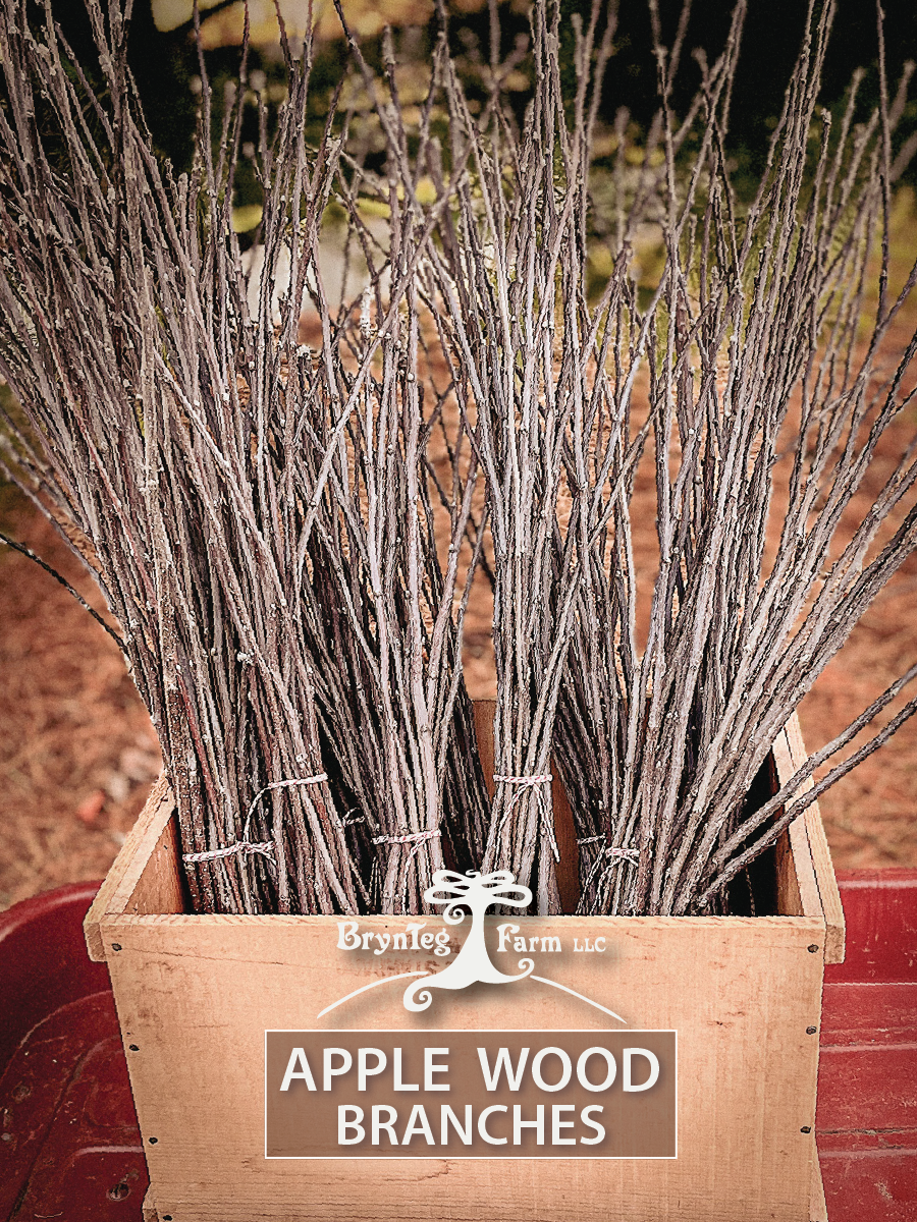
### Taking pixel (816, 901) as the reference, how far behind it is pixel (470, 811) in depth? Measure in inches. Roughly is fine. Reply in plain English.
Close to 5 inches.

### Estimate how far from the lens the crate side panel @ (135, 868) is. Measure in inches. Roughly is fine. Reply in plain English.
Looks like 30 inches.

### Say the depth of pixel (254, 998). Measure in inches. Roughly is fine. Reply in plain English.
Somewhere near 29 inches.

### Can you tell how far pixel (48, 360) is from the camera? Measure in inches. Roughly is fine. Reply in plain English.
About 30 inches from the camera.

